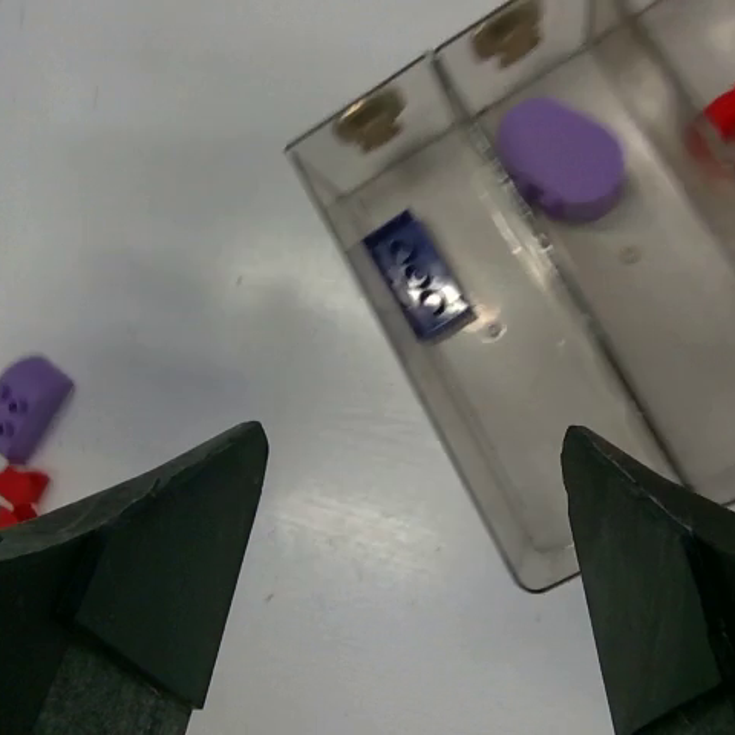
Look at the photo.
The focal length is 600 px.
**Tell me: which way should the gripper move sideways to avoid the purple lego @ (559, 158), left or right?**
left

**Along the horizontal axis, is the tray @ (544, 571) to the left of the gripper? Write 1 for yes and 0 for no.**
0

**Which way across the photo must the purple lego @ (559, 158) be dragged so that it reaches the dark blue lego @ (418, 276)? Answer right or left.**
left

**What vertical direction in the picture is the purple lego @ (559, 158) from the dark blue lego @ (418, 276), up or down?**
up

